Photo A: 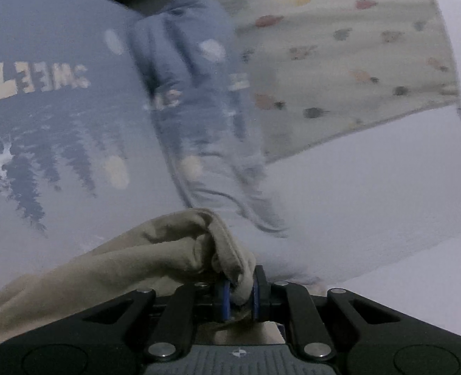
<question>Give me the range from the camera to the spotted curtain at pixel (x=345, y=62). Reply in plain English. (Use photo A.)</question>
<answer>Roughly 120.3 cm from the viewpoint.</answer>
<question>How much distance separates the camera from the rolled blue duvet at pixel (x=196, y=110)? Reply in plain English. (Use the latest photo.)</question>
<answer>Roughly 76.5 cm.</answer>
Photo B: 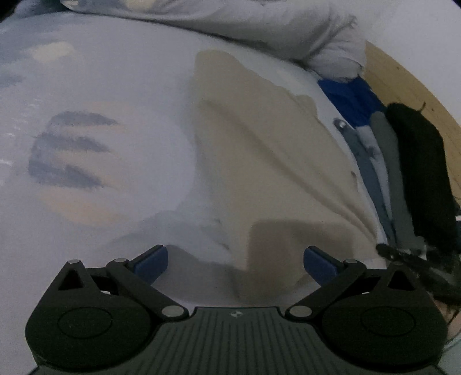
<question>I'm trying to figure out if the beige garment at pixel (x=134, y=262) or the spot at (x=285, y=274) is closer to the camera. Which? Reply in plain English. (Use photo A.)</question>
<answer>The beige garment at pixel (x=134, y=262) is closer.</answer>
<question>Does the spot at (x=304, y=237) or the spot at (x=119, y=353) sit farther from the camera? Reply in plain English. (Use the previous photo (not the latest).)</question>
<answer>That would be the spot at (x=304, y=237).</answer>
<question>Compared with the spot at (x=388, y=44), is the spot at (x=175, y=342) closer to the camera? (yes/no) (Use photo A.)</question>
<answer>yes</answer>
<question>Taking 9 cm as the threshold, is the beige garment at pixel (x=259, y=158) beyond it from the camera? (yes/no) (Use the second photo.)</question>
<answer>yes</answer>
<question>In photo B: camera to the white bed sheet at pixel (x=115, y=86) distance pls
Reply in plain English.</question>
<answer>Approximately 21.5 cm.</answer>
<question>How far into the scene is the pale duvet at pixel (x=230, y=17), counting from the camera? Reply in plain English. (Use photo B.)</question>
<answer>Its depth is about 44.3 cm.</answer>
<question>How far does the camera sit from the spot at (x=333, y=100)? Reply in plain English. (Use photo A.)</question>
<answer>Its depth is about 128.5 cm.</answer>
